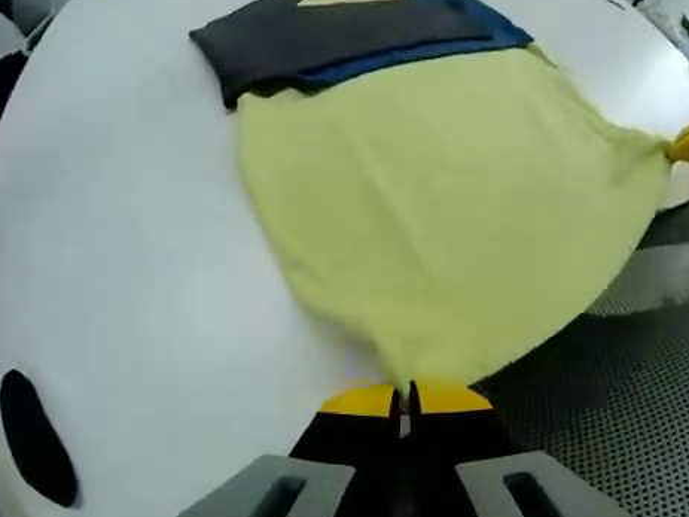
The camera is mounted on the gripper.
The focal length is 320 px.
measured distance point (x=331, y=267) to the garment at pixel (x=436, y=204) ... 7.5 centimetres
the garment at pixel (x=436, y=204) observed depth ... 18.4 centimetres
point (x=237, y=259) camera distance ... 17.0 centimetres
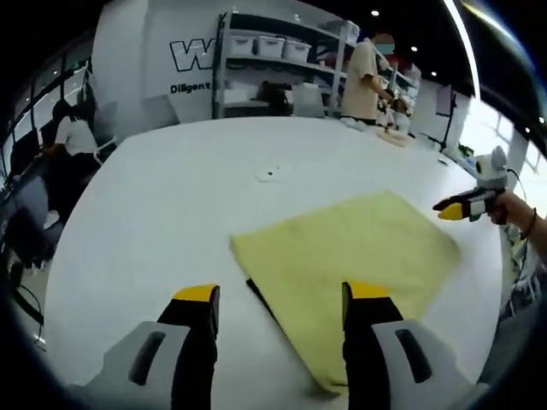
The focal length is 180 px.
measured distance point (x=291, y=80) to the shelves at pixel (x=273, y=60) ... 92.5 centimetres
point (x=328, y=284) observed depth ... 17.9 centimetres
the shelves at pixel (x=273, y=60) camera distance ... 149.1 centimetres
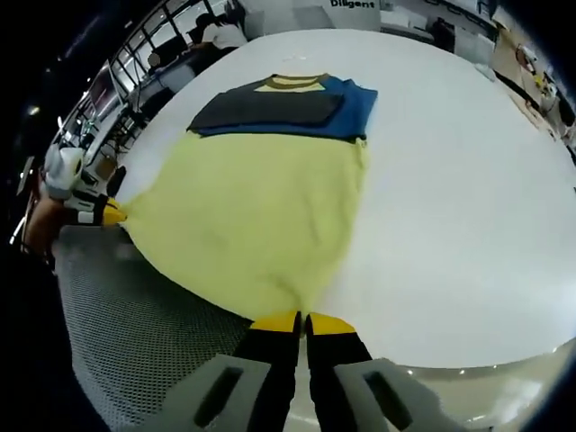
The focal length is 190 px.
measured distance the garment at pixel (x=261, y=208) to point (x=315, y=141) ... 11.4 centimetres
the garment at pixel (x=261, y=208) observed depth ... 20.2 centimetres
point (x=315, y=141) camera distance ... 23.1 centimetres
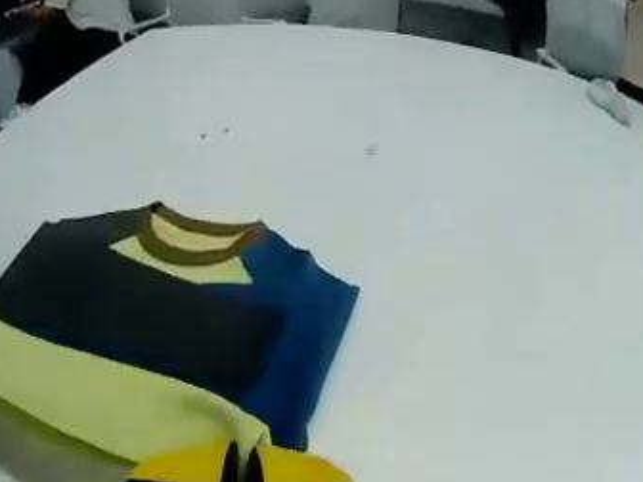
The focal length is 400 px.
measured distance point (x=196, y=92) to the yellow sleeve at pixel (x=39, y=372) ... 60.4 centimetres
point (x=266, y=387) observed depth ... 27.7 centimetres
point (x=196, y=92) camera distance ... 63.8 centimetres
